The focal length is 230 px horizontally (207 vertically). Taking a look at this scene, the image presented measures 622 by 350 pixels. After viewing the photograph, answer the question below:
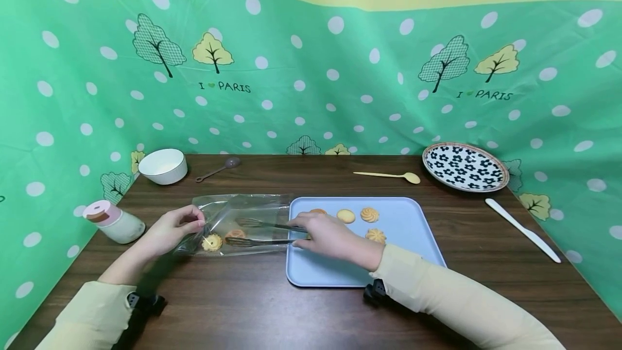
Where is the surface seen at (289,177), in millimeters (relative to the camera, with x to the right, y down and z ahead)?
(-38, 5, 621)

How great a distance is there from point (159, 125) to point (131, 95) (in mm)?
104

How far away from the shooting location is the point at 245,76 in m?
0.49

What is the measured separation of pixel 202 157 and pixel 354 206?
0.48 meters

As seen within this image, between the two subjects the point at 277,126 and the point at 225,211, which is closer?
the point at 225,211

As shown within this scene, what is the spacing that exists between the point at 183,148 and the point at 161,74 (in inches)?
9.82

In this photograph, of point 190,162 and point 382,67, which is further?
point 190,162

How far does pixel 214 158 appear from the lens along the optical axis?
2.276ft

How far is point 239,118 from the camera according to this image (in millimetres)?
586

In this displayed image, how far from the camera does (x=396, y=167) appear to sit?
65.0 cm

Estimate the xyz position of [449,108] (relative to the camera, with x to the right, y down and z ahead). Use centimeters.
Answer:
(36.6, -18.8, 56.8)

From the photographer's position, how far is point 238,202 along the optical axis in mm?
526

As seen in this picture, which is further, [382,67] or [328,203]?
[328,203]

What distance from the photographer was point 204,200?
53.4 centimetres

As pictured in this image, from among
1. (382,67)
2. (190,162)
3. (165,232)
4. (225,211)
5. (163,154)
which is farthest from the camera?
(190,162)

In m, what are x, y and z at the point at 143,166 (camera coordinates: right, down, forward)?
(-0.413, -0.026, 0.586)

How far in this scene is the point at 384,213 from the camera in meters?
0.52

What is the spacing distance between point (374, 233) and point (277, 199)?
23.2 centimetres

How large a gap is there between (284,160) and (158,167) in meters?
0.34

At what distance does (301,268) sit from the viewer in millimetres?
437

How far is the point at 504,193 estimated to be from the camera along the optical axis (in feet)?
1.88

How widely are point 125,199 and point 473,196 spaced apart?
2.901 feet

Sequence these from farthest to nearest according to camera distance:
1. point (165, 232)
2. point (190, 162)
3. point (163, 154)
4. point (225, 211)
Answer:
1. point (190, 162)
2. point (163, 154)
3. point (225, 211)
4. point (165, 232)
